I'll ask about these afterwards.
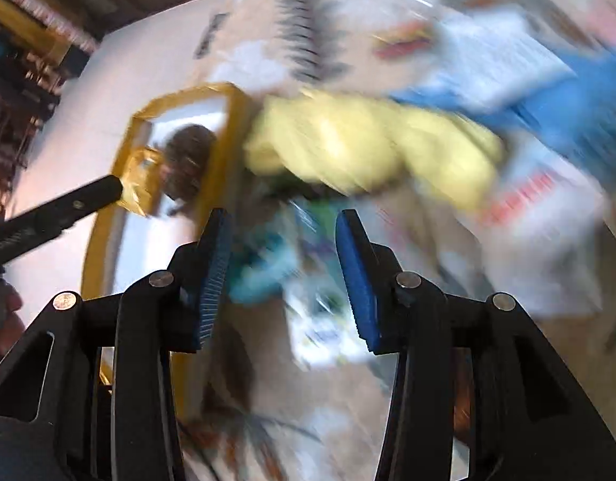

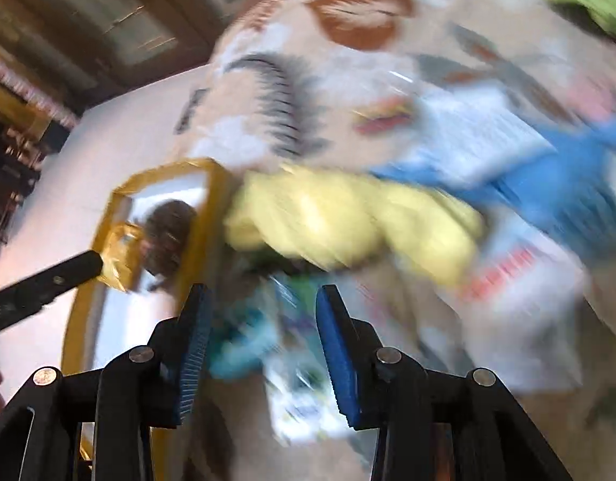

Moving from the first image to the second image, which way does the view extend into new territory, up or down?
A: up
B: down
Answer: A
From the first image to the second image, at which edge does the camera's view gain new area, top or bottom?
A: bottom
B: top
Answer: B
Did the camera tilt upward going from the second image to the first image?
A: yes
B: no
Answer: B
